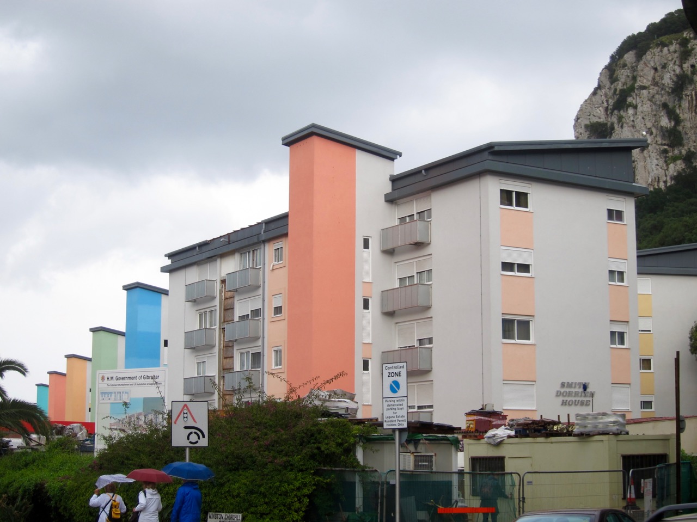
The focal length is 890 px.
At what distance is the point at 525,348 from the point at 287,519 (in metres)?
20.1

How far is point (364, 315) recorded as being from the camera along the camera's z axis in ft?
131

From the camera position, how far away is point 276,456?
17.2m

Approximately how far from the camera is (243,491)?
16.9 meters

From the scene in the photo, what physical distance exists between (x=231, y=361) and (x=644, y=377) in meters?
22.9

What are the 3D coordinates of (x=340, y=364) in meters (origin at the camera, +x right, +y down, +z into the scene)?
(-0.34, 4.54, 38.91)

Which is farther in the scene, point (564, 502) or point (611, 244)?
point (611, 244)

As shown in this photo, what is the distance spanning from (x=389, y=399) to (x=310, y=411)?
6786 millimetres

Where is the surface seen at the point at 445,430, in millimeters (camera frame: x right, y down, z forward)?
(2405, 4190, 22047)

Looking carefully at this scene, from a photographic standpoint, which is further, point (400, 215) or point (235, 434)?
point (400, 215)

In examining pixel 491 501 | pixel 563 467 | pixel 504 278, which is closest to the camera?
pixel 491 501

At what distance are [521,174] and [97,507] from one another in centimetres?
2423

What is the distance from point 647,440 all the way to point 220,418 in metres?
9.62

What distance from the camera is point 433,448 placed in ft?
66.8

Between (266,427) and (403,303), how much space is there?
2080 centimetres

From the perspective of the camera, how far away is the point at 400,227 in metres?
39.2

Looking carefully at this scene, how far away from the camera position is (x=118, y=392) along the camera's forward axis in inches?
1499

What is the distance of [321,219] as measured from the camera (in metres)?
39.3

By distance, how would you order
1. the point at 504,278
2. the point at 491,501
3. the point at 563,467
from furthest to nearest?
the point at 504,278, the point at 563,467, the point at 491,501

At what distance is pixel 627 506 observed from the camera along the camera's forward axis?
1753 cm

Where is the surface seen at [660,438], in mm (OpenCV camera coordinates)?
(7172, 4096, 20500)

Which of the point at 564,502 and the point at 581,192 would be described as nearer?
the point at 564,502

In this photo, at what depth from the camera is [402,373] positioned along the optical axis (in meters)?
11.9
